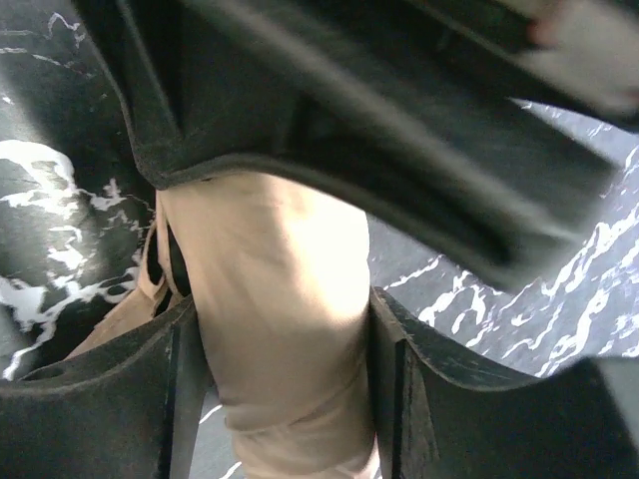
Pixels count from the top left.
| farther from camera (pixel (x=95, y=185) vs pixel (x=613, y=346)) | Pixel (x=613, y=346) |
| pixel (x=184, y=111) camera depth | 9.2 cm |
| farther from viewpoint pixel (x=264, y=217) vs pixel (x=542, y=305) | Pixel (x=542, y=305) |
| pixel (x=533, y=334) depth estimate | 30.3 cm |
| pixel (x=155, y=291) distance to camera | 13.6 cm |
| distance from pixel (x=264, y=217) to pixel (x=155, y=291) | 5.5 cm |
